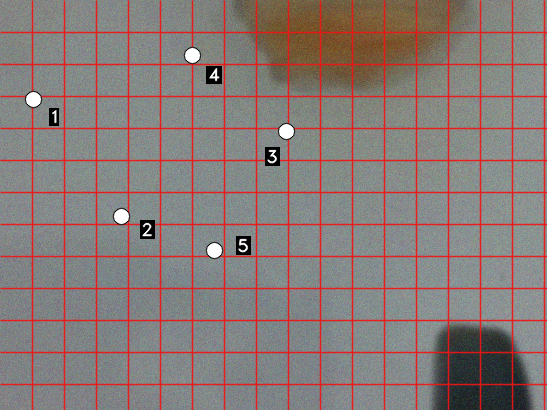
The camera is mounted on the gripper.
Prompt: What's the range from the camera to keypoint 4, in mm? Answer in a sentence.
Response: The distance between the lens and keypoint 4 is 355 millimeters.

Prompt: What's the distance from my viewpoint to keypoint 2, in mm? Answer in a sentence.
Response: Measured from the camera, keypoint 2 is 355 millimeters away.

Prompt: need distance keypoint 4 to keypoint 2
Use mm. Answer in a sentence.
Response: In the real scene, keypoint 4 and keypoint 2 are separated by 51 millimeters, point to point.

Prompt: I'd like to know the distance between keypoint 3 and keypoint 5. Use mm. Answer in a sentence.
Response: The distance of keypoint 3 from keypoint 5 is about 39 millimeters.

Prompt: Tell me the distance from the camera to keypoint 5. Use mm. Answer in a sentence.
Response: Keypoint 5 is at a depth of 347 millimeters.

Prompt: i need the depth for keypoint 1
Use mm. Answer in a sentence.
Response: Keypoint 1 appears at a camera distance of 366 millimeters.

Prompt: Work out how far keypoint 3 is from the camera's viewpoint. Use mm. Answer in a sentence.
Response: From the look of it, keypoint 3 is 345 millimeters from the camera.

